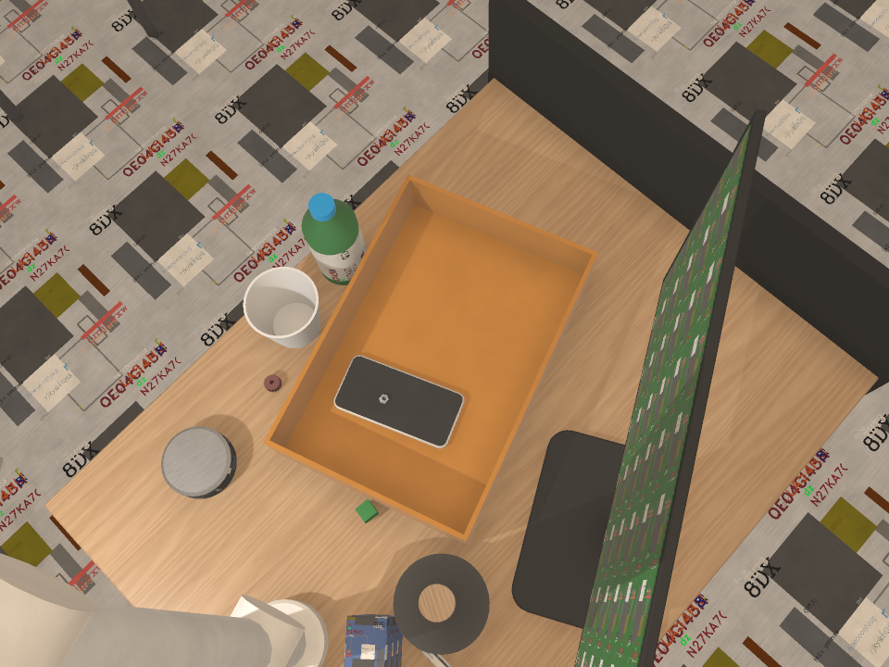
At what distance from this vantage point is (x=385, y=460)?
3.450ft

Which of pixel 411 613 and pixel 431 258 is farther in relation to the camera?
pixel 431 258

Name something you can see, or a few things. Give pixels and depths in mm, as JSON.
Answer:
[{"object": "gear", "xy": [269, 383], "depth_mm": 1081}, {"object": "can", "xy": [198, 462], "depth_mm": 1029}]

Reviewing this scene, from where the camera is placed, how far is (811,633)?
5.333 ft

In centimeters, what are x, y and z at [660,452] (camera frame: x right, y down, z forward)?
(17.4, 9.6, 69.0)

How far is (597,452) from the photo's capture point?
1036 mm

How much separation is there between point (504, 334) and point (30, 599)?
72.9cm

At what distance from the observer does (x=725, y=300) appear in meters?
0.620

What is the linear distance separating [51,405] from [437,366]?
44.16 inches

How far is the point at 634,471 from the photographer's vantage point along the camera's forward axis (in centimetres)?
81.5

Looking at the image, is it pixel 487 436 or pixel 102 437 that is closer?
pixel 487 436

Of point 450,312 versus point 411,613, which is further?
point 450,312

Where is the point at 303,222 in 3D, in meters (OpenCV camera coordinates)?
(-0.168, -0.132, 1.022)

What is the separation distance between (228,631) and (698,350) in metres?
0.450

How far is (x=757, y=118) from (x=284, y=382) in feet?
2.162

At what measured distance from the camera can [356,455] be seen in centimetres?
105.5

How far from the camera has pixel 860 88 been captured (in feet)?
6.477

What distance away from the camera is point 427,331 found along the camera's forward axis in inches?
43.31
